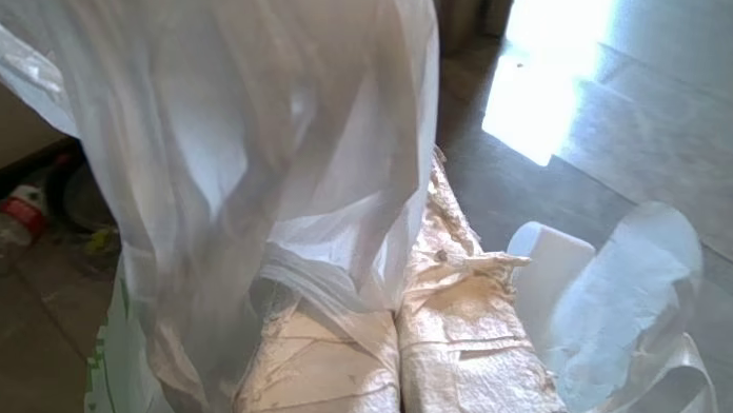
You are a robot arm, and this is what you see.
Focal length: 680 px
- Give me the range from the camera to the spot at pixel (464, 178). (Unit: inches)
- around 43.1 in
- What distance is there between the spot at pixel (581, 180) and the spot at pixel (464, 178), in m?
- around 0.187 m
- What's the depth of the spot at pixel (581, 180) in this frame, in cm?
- around 111.3 cm
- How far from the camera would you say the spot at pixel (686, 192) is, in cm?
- around 111.2 cm
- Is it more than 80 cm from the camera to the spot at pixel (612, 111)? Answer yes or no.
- yes
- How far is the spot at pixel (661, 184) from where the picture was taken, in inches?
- around 44.1 in
